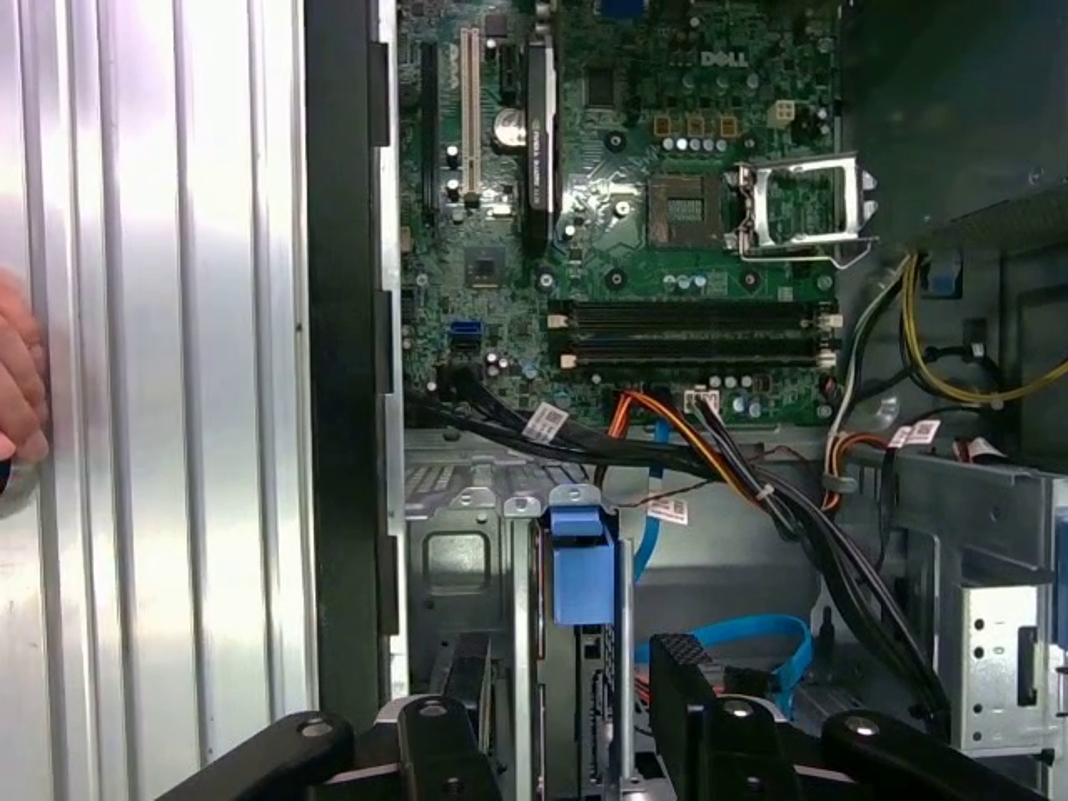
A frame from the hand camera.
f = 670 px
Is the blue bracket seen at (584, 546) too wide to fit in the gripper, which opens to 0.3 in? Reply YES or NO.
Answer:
YES.
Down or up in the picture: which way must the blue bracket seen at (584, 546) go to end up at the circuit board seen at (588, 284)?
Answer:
Up.
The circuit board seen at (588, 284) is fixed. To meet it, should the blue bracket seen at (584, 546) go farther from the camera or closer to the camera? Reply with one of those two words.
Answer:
Farther.
